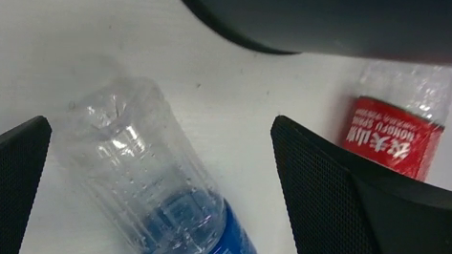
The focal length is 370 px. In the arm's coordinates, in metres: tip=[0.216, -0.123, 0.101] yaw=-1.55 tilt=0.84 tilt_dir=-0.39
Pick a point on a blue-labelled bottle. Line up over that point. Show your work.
Blue-labelled bottle: at (124, 142)
Going straight down, the gripper lands at: (100, 106)
Gap right in the image ≈ 0.015 m
Gap up in the image ≈ -0.024 m
Image right, in the arm's axes = (cos(yaw), sin(yaw)) = (cos(-1.55), sin(-1.55)) = (0.021, -1.000)
Image up, in the arm's axes = (-sin(yaw), cos(yaw)) = (1.000, 0.021)
Move = gap right * image right + gap up * image up = 0.015 * (0.021, -1.000) + (-0.024) * (1.000, 0.021) = (-0.024, -0.016) m
New position = tip + move = (0.216, -0.123) + (-0.024, -0.016) = (0.192, -0.139) m
Length of the move = sqrt((-0.024)^2 + (-0.016)^2) = 0.029 m
Lined up to begin with (within 0.02 m)? 0.029 >= 0.02, so no
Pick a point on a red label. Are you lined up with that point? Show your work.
Red label: at (385, 134)
Going straight down, the gripper lands at: (100, 106)
Gap right in the image ≈ 0.207 m
Gap up in the image ≈ -0.027 m
Image right, in the arm's axes = (cos(yaw), sin(yaw)) = (cos(-1.55), sin(-1.55)) = (0.021, -1.000)
Image up, in the arm's axes = (-sin(yaw), cos(yaw)) = (1.000, 0.021)
Move = gap right * image right + gap up * image up = 0.207 * (0.021, -1.000) + (-0.027) * (1.000, 0.021) = (-0.023, -0.208) m
New position = tip + move = (0.216, -0.123) + (-0.023, -0.208) = (0.193, -0.331) m
Length of the move = sqrt((-0.023)^2 + (-0.208)^2) = 0.209 m
Lined up (within 0.02 m)? 0.209 >= 0.02, so no
